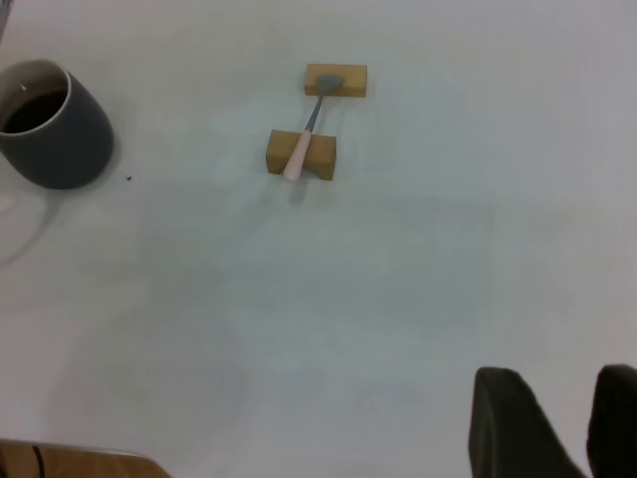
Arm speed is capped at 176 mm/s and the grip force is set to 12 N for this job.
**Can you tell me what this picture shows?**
A spoon-like utensil with a pinkish handle lies across two brown blocks on a pale tabletop, with a dark round container at the left and black gripper fingers at the lower right.

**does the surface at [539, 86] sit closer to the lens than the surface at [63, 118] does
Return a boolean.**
false

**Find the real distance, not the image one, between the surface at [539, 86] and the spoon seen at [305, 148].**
24.6cm

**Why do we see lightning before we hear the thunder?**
Light travels much faster than sound, so the flash reaches us first.

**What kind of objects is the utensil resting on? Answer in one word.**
Blocks

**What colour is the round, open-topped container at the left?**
Dark grey

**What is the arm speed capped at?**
The arm speed is capped at 176 mm/s.

